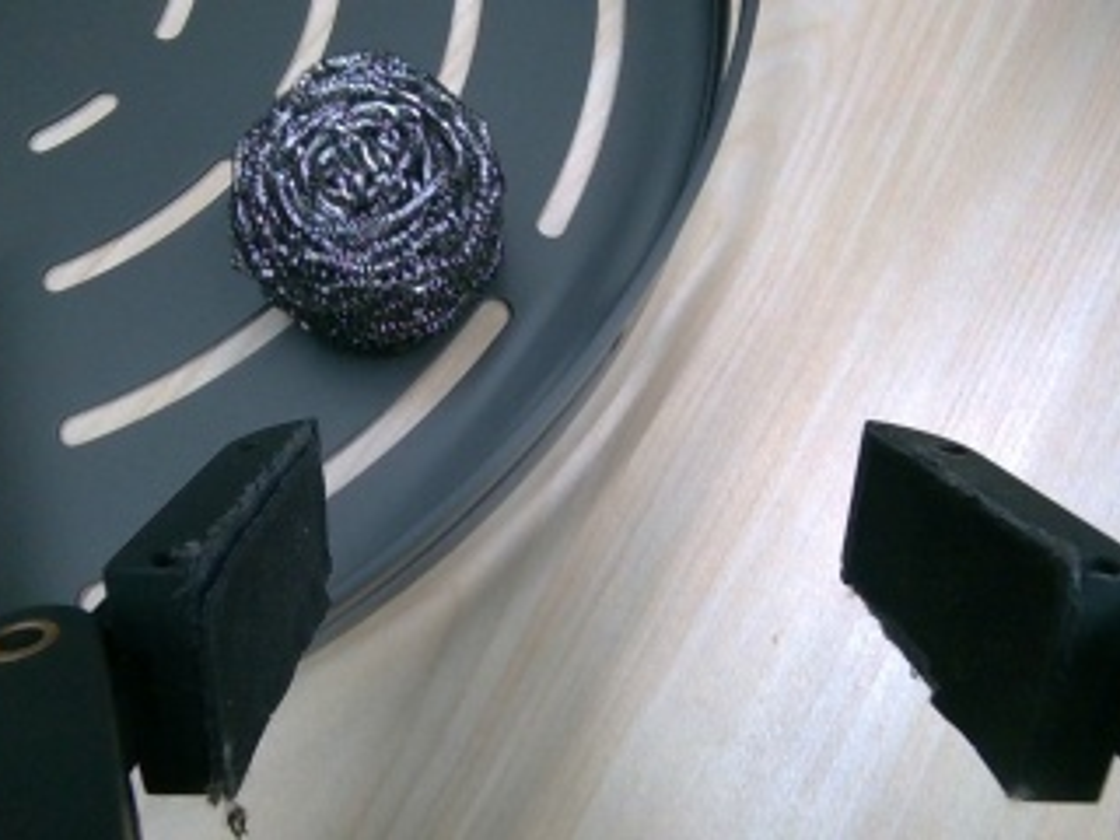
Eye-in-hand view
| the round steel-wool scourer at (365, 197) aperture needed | 0.056 metres. |
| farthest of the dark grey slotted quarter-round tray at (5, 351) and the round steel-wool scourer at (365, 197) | The dark grey slotted quarter-round tray. |
